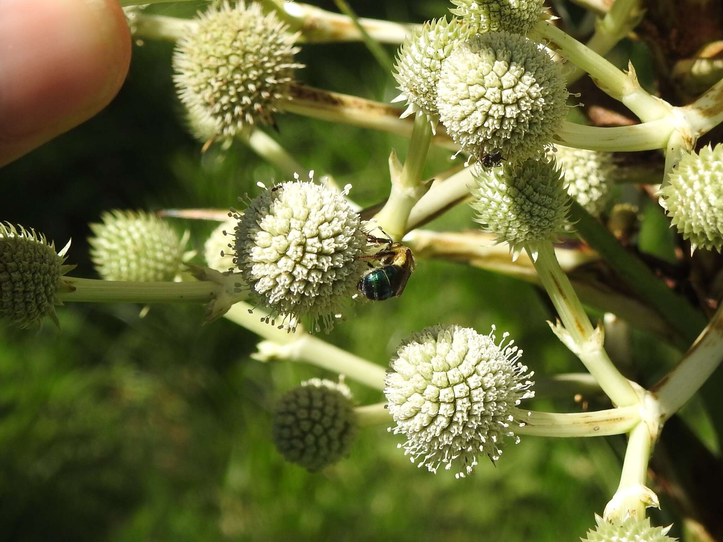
* **the white florets at (302, 252) z-depth:** 119 mm
* **camera depth of the metallic green bee at (387, 271):** 129 mm
* **the white florets at (302, 252) span across:** 16 mm
